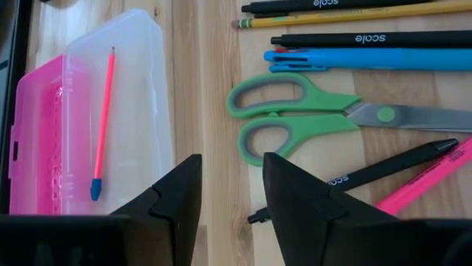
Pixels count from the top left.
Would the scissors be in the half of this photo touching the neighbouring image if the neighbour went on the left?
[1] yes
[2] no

2

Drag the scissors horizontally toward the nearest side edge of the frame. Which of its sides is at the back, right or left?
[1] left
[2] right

1

